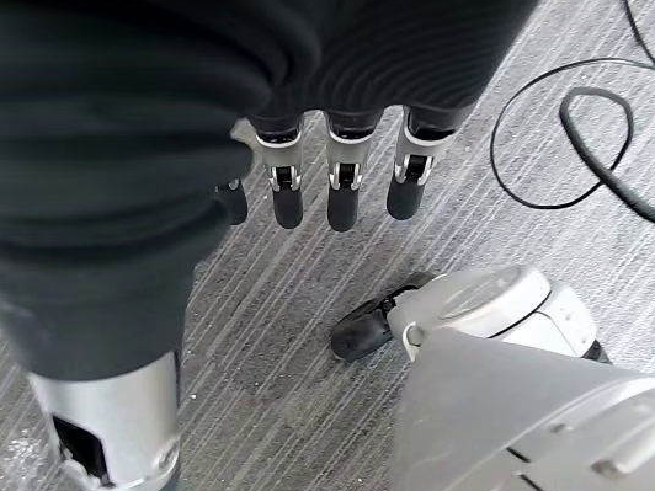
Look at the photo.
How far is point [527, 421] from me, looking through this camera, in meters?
Maybe 0.153 m.
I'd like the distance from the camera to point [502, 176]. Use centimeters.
Looks like 59.0 cm.
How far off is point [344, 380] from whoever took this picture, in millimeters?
About 575 mm from the camera.
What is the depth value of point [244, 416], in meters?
Depth: 0.579 m.
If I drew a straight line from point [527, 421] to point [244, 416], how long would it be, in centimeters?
The distance is about 51.4 cm.
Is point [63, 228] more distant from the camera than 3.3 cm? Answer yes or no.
Yes
